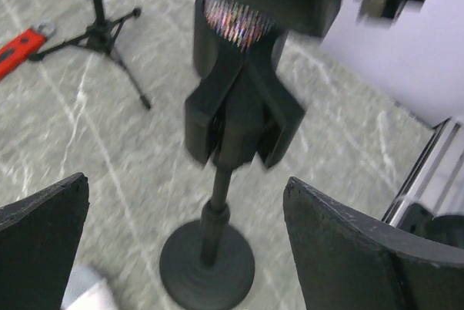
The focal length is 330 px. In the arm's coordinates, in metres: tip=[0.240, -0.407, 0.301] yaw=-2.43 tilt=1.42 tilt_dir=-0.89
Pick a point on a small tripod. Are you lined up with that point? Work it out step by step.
Small tripod: at (101, 35)
Going straight down, the gripper lands at: (156, 276)
Error right in the picture ≈ -0.101 m
Error up in the picture ≈ 0.297 m
Picture right, in the arm's axes = (cos(yaw), sin(yaw)) = (cos(-2.43), sin(-2.43)) = (-0.757, -0.653)
Picture up, in the arm's axes = (-sin(yaw), cos(yaw)) = (0.653, -0.757)
Move = error right * picture right + error up * picture up = -0.101 * (-0.757, -0.653) + 0.297 * (0.653, -0.757) = (0.270, -0.159) m
Goal = tip + move = (0.240, -0.407) + (0.270, -0.159) = (0.510, -0.566) m
Length of the move = sqrt(0.270^2 + (-0.159)^2) = 0.313 m
Lined up (within 0.02 m)? 0.313 >= 0.02, so no
